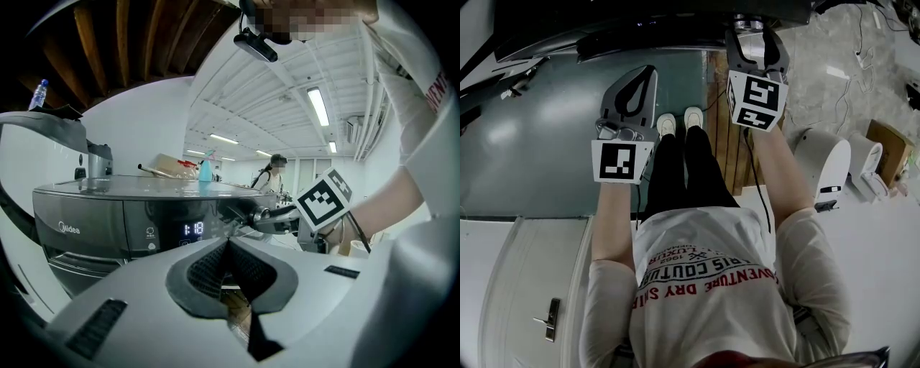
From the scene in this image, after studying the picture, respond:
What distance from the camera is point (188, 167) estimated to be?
964 mm

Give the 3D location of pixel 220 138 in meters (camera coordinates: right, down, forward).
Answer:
(-0.297, -1.661, 3.769)

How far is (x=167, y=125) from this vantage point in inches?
53.01

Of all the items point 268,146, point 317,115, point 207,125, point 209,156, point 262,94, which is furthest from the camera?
point 268,146

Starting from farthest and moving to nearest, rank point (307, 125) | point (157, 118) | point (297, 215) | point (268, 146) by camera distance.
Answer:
point (268, 146) → point (307, 125) → point (157, 118) → point (297, 215)

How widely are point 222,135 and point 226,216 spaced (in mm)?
4473

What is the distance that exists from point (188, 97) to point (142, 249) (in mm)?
2116

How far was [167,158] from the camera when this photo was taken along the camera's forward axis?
136.4cm

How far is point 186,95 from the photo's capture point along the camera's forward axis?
145.1 centimetres

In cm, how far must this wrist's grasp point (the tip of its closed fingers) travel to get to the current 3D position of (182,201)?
9.7

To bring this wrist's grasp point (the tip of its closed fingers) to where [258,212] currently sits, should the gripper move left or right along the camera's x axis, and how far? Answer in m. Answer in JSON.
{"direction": "right", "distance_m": 0.065}

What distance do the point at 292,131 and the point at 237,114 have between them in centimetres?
181.9

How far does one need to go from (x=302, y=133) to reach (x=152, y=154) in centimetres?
403.7

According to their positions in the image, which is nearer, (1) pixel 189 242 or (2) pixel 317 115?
(1) pixel 189 242

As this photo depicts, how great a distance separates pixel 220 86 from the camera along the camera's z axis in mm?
1666

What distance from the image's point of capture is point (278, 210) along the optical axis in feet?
0.883

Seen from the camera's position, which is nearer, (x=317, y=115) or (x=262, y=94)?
(x=317, y=115)

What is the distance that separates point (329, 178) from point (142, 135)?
173.1 cm

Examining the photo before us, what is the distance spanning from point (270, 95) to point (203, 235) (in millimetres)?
2583

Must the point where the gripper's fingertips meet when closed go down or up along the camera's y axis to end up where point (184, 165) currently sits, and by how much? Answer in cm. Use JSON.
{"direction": "up", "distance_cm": 21.9}

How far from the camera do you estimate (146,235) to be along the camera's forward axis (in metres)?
0.127

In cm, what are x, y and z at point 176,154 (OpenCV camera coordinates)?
(-80.7, -45.2, 156.4)

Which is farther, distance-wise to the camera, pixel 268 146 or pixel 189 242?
pixel 268 146

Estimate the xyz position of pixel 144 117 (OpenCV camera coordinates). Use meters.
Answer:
(-1.107, -0.882, 1.093)

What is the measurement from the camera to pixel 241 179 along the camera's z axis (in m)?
5.303

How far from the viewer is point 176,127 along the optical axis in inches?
57.37

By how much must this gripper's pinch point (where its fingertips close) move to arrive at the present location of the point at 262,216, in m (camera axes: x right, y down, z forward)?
(0.077, 0.029, 0.147)
